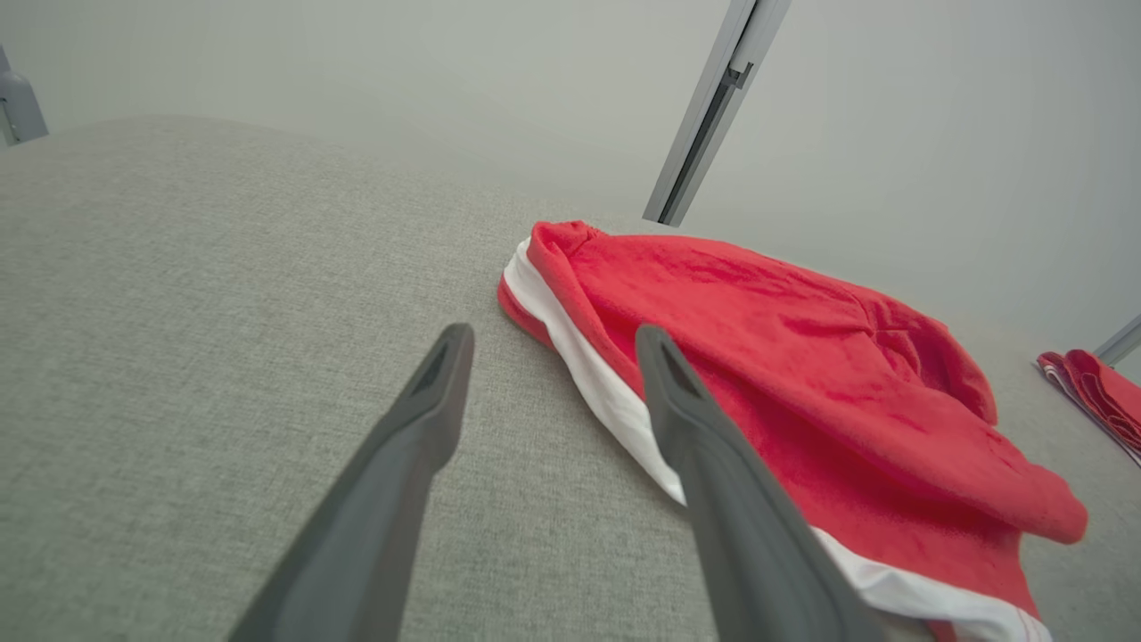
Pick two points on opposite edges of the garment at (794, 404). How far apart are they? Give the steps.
Physical span ≈ 25.1 cm
Opposite edges: (516, 253), (1035, 534)
Span in the image = √((1035 − 516)² + (534 − 253)²) = 590 px
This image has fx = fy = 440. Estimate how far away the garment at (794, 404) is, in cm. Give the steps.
Distance from the camera = focal length × physical span ÷ span in the image = 440 × 25.1 ÷ 590 = 18.7 cm
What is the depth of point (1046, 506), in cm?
16.5
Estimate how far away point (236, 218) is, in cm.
24.9
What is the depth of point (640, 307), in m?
0.202
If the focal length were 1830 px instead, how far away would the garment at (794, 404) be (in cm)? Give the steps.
Distance from the camera = focal length × physical span ÷ span in the image = 1830 × 25.1 ÷ 590 = 77.9 cm
